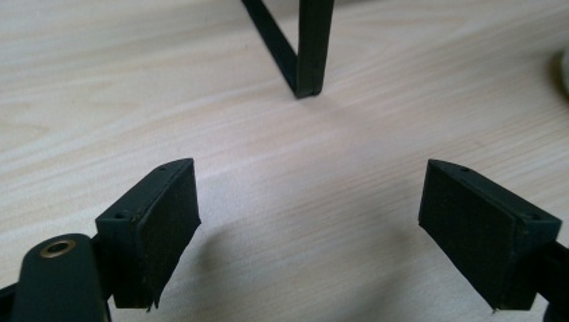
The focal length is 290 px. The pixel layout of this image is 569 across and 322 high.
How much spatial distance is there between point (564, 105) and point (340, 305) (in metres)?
0.20

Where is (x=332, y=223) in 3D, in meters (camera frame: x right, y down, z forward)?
(0.024, 0.030, 0.140)

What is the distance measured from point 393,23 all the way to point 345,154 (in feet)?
0.47

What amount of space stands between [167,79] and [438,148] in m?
0.18

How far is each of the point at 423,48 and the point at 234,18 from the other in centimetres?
15.0

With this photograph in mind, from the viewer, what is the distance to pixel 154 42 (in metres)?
0.22

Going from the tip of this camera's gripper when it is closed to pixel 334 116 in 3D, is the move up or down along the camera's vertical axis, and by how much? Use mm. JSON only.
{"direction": "up", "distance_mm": 34}

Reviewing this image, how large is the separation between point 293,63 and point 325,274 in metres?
0.13

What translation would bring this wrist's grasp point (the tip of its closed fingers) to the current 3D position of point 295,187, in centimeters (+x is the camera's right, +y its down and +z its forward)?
(-0.4, 0.7, 3.8)

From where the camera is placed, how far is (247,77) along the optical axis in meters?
0.20

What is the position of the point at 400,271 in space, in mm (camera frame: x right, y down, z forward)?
(52, 50, 129)

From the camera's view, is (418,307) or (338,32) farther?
(338,32)

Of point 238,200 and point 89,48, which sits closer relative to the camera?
point 238,200

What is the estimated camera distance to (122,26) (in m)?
0.23

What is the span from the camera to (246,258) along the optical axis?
0.433 feet

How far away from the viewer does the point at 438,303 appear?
12.3 cm

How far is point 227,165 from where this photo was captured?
158 mm

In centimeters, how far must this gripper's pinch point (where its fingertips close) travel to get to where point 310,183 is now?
3.9

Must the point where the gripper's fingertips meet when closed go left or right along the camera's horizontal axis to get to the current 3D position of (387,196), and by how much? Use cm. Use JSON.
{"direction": "right", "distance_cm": 4.2}

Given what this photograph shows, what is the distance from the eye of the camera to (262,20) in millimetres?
225

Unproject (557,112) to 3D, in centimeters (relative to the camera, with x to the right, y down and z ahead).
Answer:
(17.4, -3.1, 18.3)

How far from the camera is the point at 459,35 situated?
0.749ft

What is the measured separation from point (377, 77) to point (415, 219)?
0.338 feet

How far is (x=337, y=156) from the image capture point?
161 millimetres
